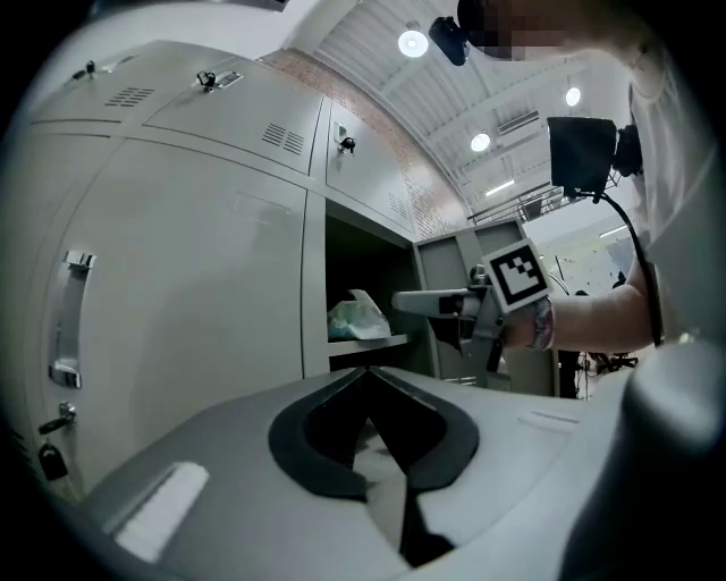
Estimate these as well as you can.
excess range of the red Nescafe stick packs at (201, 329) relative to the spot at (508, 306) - not in this picture
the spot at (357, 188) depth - 30.3 centimetres
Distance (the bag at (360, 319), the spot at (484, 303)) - 19.4 centimetres
